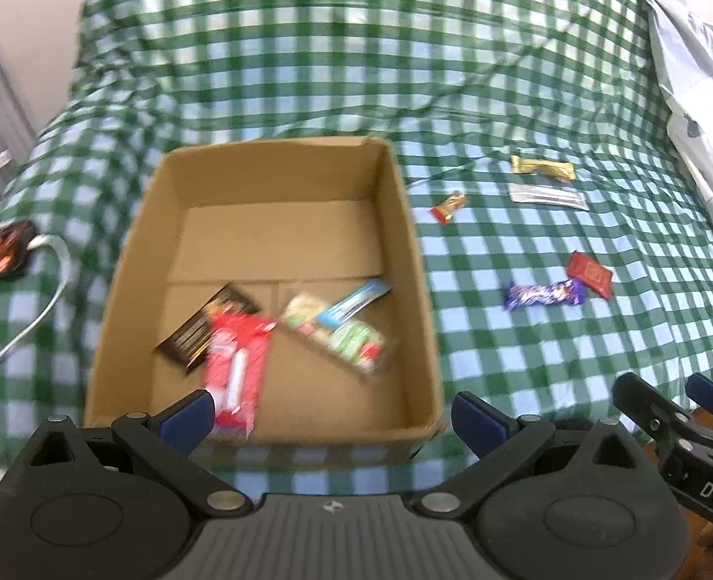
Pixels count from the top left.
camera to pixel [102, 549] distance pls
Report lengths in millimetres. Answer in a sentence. Pixel [102, 549] lies at roughly 35 mm from the camera.
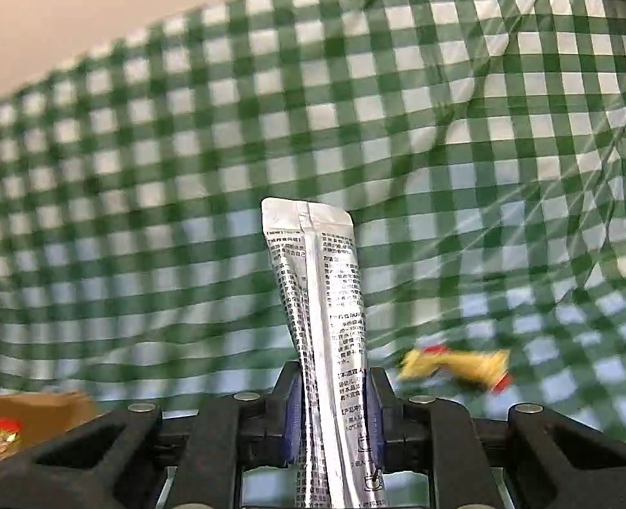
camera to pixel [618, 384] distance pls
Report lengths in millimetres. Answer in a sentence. Pixel [618, 384] lies at roughly 391 mm from the camera.
